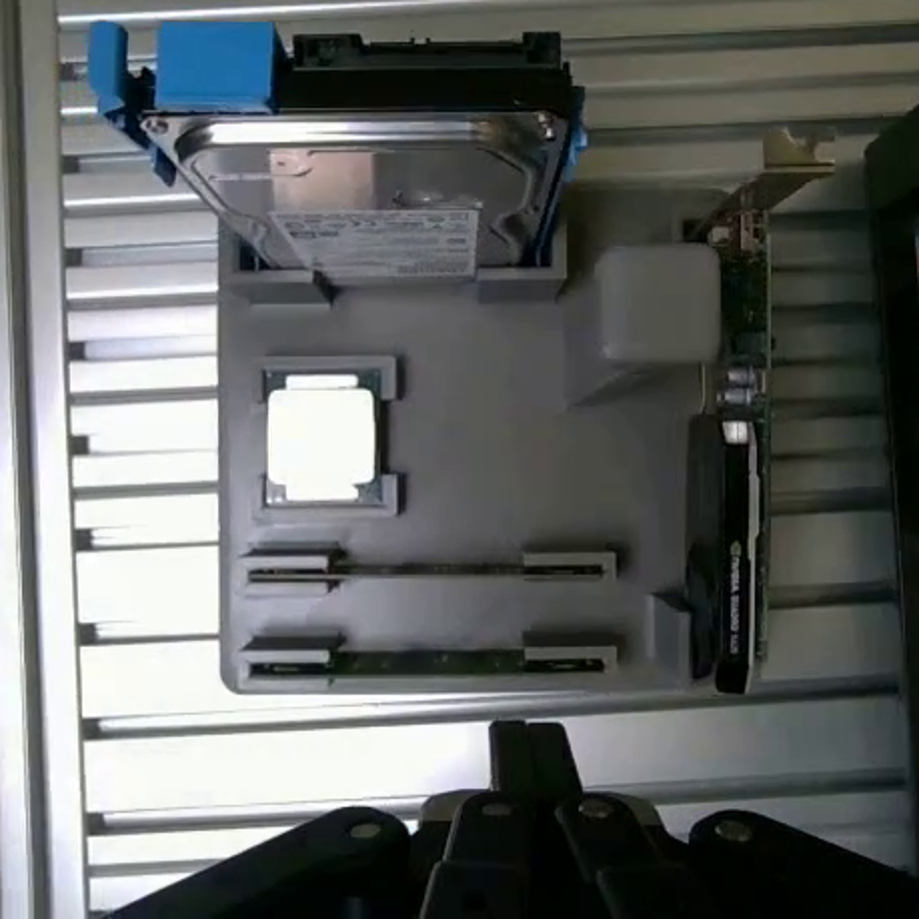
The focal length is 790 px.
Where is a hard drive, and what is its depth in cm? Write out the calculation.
Pixel: (361, 163)
Edges: (144, 146), (570, 164)
Size in the image = √((570 - 144)² + (164 - 146)²) = 426 px
Physical size ≈ 10.8 cm
Distance = focal length · physical size / size in the image = 790 · 10.8 / 426 = 20.0 cm
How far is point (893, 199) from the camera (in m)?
0.310
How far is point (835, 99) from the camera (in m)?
0.337
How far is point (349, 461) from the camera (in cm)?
31.1
